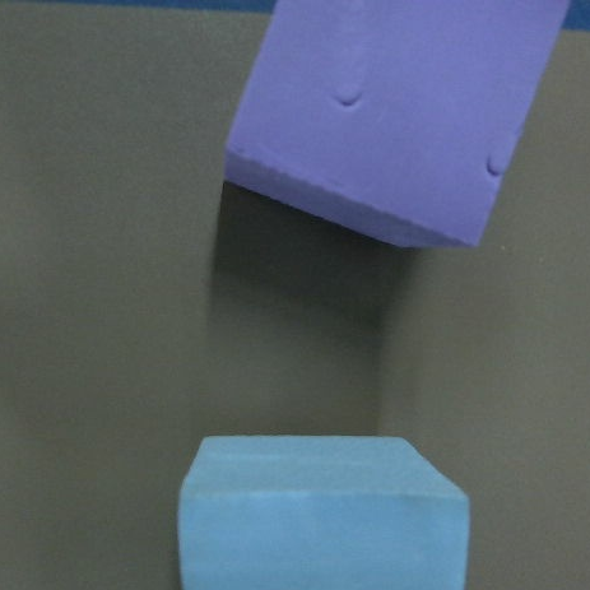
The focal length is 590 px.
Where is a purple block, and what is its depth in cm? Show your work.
Pixel: (380, 120)
Edges: (263, 43), (517, 136)
Size in the image = sqrt((517 - 263)^2 + (136 - 43)^2) = 270 px
Actual size ≈ 6.0 cm
Depth = focal length * actual size / size in the image = 590 * 6.0 / 270 = 13.1 cm
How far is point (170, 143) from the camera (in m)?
0.18
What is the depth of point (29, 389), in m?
0.19
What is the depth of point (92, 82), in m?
0.18
